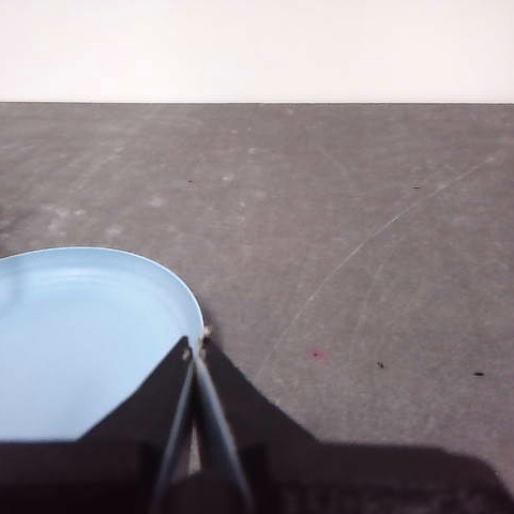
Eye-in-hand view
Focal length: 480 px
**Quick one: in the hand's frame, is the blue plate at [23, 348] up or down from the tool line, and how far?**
Down: 9.4 cm

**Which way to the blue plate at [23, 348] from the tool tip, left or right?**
Left

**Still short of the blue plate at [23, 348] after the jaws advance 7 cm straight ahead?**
Yes

